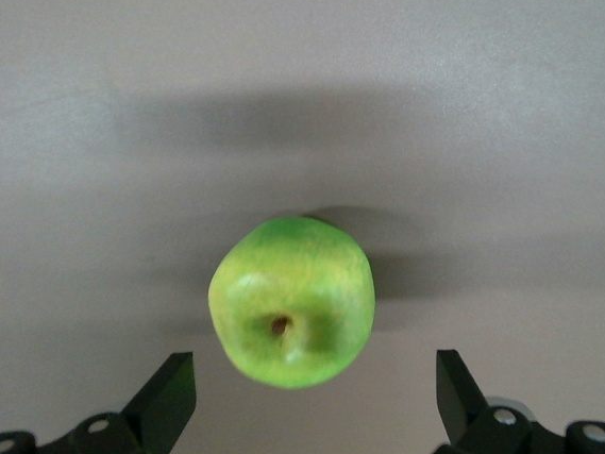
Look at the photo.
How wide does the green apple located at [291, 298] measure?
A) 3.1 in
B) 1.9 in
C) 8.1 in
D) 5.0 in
A
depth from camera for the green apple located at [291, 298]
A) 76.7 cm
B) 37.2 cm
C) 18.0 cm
C
